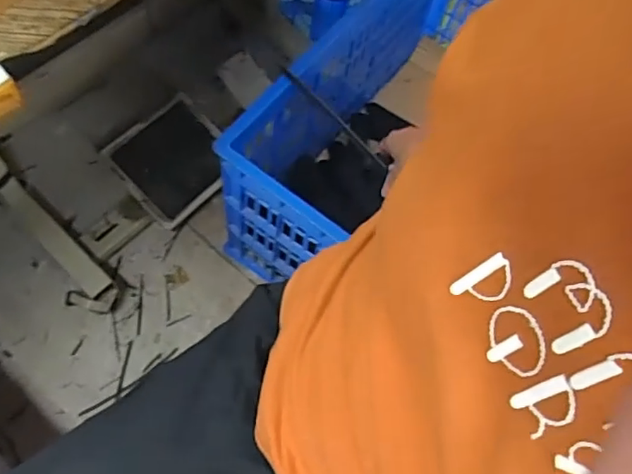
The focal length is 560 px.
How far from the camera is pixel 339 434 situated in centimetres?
38.9

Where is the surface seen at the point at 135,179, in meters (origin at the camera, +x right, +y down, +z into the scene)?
(-0.388, -0.124, 1.182)

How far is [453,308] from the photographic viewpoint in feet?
0.940

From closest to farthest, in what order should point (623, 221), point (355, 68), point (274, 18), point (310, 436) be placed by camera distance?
point (623, 221) → point (310, 436) → point (355, 68) → point (274, 18)

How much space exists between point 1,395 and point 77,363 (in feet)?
0.491

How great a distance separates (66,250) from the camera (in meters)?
1.090

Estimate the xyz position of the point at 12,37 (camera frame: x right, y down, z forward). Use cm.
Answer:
(-29.8, -19.7, 53.1)

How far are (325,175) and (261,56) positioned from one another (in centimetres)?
33.0

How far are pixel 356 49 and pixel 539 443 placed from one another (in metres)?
1.088

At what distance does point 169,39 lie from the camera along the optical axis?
1294mm

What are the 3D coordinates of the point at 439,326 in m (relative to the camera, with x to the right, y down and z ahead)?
(0.063, 0.046, 0.294)

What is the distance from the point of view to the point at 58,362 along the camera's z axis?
1117 mm

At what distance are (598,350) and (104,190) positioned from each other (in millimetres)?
1283

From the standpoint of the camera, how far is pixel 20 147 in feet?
4.022

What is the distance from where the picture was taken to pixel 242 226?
1122mm

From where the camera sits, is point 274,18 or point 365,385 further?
point 274,18

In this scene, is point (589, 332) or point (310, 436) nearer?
point (589, 332)

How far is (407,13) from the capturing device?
1.324m

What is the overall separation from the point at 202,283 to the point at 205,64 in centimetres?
56.0

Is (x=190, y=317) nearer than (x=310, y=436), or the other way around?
(x=310, y=436)

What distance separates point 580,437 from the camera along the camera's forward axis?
24.1cm

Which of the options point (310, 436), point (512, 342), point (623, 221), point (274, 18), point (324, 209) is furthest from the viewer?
point (274, 18)

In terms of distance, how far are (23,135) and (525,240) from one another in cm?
124.7
